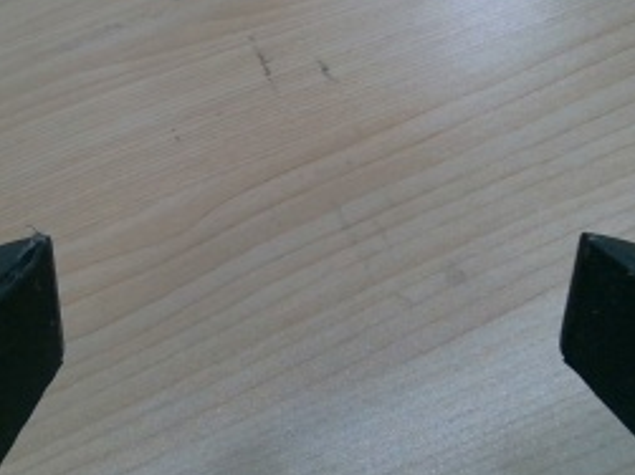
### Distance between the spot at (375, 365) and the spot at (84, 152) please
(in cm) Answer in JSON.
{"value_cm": 14.0}

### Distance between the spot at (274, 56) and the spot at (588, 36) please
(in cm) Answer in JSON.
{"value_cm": 11.4}

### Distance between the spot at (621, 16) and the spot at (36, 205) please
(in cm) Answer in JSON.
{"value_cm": 22.5}

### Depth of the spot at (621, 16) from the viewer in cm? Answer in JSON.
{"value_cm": 20.8}

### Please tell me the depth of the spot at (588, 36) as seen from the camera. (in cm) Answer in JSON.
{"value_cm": 20.4}

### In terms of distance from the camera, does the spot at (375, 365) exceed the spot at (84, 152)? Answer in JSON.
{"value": false}

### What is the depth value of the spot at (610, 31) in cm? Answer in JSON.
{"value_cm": 20.4}

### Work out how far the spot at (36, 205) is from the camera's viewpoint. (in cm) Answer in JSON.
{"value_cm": 19.6}

